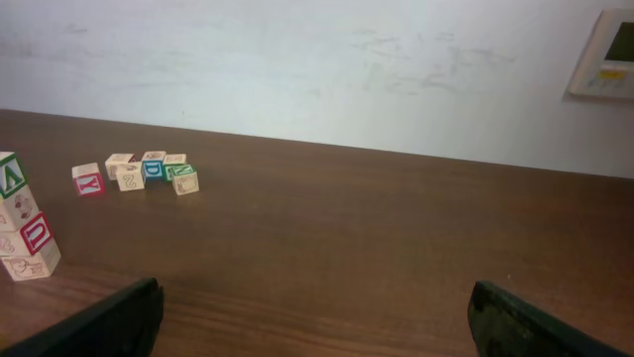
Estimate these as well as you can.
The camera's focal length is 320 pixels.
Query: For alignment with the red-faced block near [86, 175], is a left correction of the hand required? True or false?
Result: True.
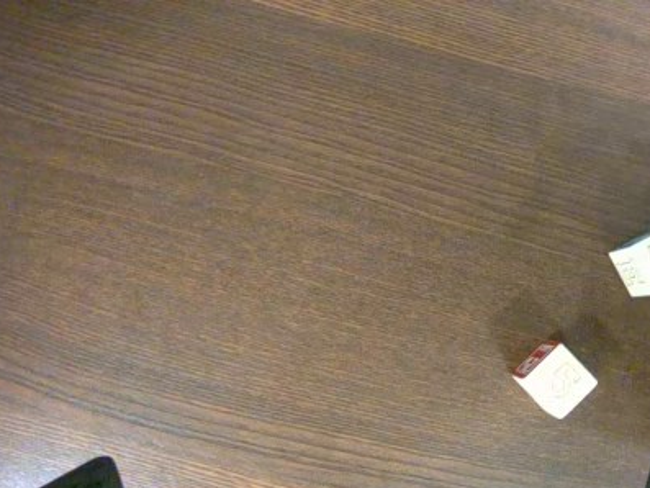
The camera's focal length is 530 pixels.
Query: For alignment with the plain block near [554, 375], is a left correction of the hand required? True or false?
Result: False.
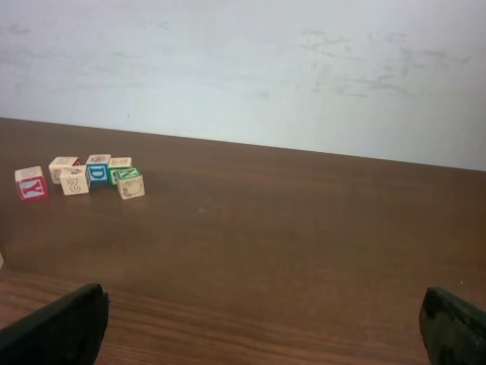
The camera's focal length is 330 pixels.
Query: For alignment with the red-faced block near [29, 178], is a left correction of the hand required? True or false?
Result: True.
